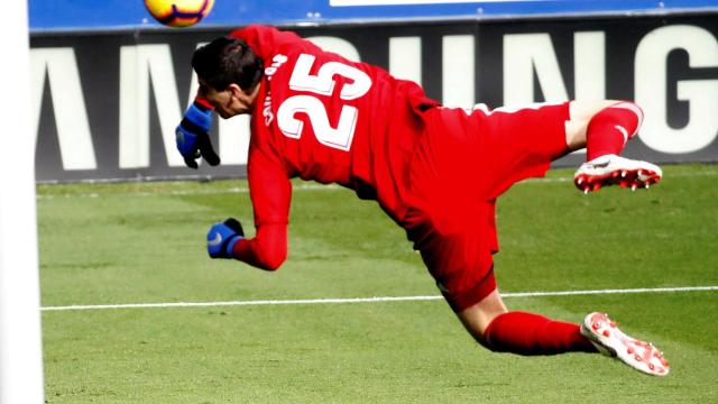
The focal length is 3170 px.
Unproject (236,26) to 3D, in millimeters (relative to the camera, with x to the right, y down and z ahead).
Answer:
(-1120, -1600, 28891)

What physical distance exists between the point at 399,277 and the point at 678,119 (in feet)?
27.4

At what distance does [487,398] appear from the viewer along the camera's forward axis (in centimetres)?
1470

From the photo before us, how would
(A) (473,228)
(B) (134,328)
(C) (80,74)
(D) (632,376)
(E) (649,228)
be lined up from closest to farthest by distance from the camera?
(A) (473,228), (D) (632,376), (B) (134,328), (E) (649,228), (C) (80,74)

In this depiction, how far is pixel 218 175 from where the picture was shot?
29484mm

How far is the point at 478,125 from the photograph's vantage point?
12.9 m

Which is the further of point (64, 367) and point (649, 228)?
point (649, 228)

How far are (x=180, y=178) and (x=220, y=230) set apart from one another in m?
16.2

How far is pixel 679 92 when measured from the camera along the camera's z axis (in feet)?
95.9

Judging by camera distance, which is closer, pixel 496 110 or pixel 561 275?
pixel 496 110

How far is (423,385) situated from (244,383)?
914 mm

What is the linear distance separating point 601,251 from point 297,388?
789 cm

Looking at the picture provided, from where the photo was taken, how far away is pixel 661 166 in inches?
1163

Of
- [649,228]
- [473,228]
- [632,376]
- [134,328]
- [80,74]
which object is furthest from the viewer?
[80,74]

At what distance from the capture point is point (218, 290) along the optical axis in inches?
826

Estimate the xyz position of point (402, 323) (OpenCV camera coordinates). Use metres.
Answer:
(0.25, 0.71, 18.48)

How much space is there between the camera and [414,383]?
15477 mm

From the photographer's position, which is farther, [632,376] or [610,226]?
[610,226]

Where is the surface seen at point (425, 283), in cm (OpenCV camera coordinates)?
(44, 54, 2106)

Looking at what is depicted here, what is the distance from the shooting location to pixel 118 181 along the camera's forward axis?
29.3 m

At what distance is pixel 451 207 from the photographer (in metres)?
12.9

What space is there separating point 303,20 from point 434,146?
16.3m

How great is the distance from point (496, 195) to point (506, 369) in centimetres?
301
